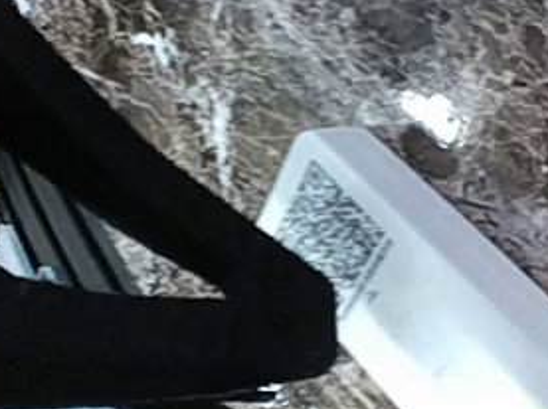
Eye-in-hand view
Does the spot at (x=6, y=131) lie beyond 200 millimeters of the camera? No.
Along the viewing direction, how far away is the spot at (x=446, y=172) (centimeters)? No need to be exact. 15 centimeters.
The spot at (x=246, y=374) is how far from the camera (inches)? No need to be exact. 3 inches.
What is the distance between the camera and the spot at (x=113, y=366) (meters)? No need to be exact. 0.07 meters.
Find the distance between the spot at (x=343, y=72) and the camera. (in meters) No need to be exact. 0.17 meters.
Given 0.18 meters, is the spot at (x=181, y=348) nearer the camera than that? Yes.
